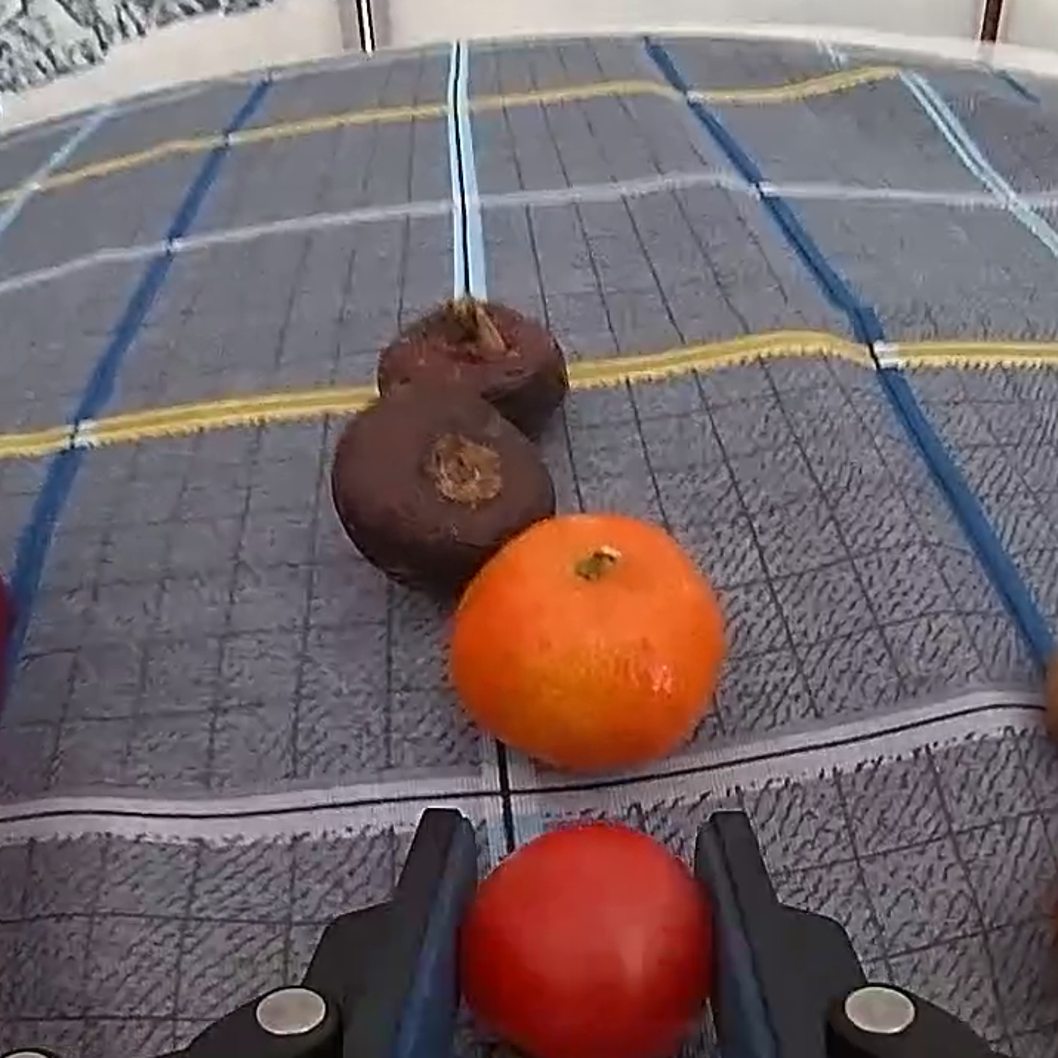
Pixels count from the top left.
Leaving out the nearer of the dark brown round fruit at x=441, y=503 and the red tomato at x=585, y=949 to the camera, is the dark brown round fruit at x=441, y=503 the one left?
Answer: Yes
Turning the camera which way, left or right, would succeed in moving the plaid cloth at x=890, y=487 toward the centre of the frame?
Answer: Right
